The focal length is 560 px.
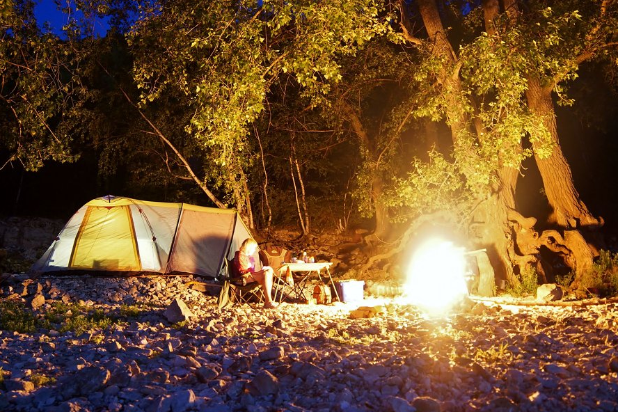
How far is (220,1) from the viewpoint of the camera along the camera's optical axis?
24.1 feet

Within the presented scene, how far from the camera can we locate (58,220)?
18.9 meters

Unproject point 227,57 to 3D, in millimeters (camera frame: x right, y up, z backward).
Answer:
(-1111, 2035, -7500)

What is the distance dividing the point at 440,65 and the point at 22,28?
6635 millimetres

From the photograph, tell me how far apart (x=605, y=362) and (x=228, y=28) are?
5816 millimetres

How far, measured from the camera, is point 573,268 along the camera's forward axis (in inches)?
400

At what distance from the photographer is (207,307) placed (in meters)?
8.40

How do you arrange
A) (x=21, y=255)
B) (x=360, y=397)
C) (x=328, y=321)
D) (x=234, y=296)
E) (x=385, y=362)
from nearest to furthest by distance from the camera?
(x=360, y=397) < (x=385, y=362) < (x=328, y=321) < (x=234, y=296) < (x=21, y=255)

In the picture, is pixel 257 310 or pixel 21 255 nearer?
pixel 257 310

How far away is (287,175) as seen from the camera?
18.5 m

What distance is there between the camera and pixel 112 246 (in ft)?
36.6

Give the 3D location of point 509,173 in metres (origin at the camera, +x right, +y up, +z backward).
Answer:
(3.68, 0.61, -10.57)

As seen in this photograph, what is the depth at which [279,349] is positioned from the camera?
5189 mm

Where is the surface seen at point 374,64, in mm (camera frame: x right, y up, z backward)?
(1449, 3142, -12371)

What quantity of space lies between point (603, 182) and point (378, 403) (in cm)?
1752

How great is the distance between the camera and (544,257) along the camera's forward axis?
11439mm

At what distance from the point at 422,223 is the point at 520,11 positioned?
4.45 m

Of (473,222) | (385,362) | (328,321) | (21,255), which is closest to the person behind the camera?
(385,362)

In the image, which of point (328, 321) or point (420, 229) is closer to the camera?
point (328, 321)

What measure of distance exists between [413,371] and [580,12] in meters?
7.95

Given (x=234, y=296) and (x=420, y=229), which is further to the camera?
(x=420, y=229)

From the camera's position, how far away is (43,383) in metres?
4.16

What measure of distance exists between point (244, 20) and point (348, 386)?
520cm
